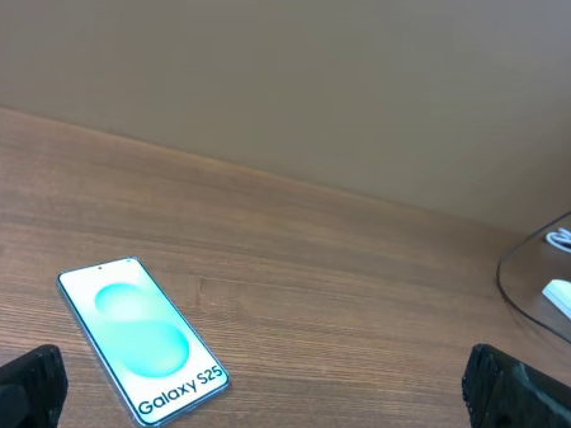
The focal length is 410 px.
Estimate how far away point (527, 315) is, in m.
0.533
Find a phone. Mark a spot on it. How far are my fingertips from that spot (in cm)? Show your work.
Where the fingertips would meet: pixel (264, 366), depth: about 9.5 cm
Phone: pixel (168, 372), depth: about 27.8 cm
Ahead = object depth - fingertip depth = 27.8 - 9.5 = 18.3 cm
Right of the fingertips: about -6.7 cm
Down from the fingertips: about 6.9 cm
Total distance = sqrt(ahead^2 + right^2 + down^2) = sqrt(18.3^2 + (-6.7)^2 + 6.9^2) = 20.7 cm
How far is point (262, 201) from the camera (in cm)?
55.7
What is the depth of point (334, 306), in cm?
41.3
